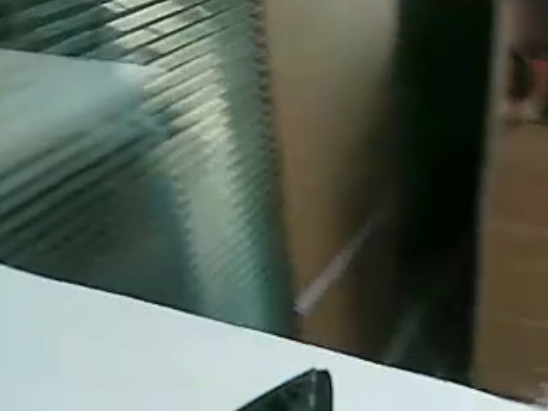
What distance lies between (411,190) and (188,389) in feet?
4.769

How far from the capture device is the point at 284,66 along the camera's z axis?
4.393ft

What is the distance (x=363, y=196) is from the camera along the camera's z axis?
170.0cm

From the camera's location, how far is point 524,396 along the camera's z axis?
152.1cm

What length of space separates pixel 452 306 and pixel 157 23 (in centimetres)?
116.0

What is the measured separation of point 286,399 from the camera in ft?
0.399

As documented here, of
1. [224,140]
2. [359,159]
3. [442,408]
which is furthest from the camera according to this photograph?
[359,159]

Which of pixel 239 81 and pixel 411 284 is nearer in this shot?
pixel 239 81

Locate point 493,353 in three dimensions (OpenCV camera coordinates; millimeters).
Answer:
(442, 297, 1505)

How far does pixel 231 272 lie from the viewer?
1339mm

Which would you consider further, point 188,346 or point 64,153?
point 64,153

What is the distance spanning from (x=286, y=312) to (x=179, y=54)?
558 mm

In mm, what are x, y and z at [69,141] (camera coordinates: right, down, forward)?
(-248, -76, 1012)

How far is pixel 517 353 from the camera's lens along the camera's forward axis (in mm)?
1476

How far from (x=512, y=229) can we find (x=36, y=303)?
0.915 m

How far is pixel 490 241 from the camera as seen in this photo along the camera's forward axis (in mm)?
1387

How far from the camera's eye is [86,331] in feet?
2.119

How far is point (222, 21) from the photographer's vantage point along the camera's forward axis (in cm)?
121.3

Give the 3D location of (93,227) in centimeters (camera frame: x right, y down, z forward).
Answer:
(-23.5, 3.1, 106.8)

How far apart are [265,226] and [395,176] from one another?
562 mm

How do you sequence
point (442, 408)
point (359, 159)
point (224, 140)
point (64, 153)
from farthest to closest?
1. point (359, 159)
2. point (224, 140)
3. point (64, 153)
4. point (442, 408)

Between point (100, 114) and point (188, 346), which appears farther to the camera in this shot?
point (100, 114)

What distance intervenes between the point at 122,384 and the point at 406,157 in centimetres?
140.8
